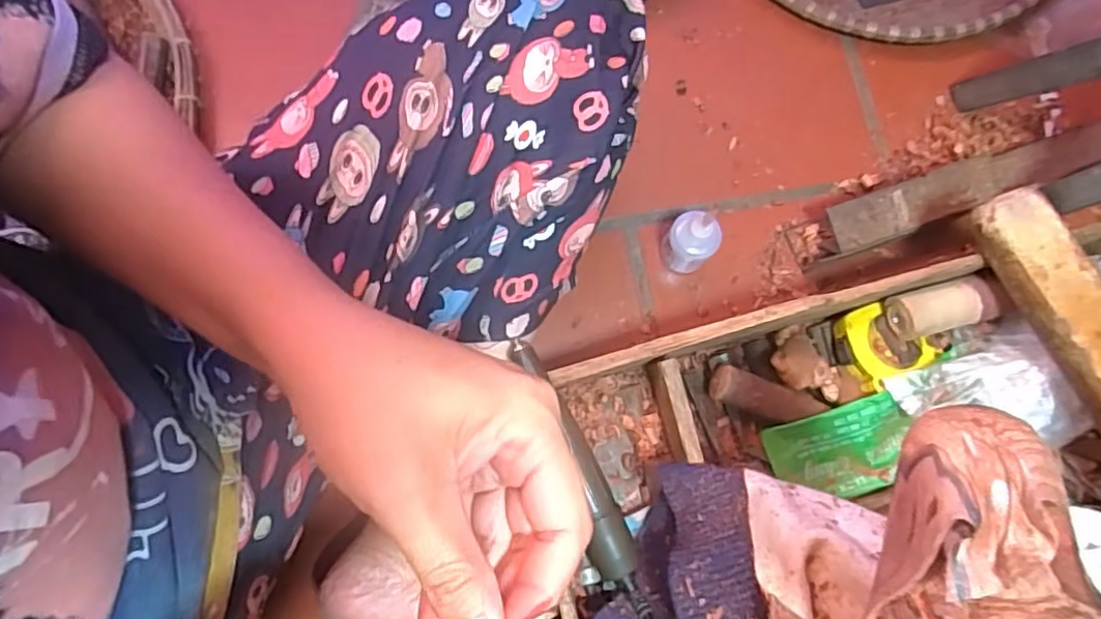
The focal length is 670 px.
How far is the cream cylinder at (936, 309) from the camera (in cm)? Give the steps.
Edge pixels: (886, 324), (1001, 293)
Actual size ≈ 7.7 cm
Size in the image = √((1001 − 886)² + (324 − 293)²) = 119 px
Distance from the camera = focal length × actual size ÷ size in the image = 670 × 7.7 ÷ 119 = 43.4 cm
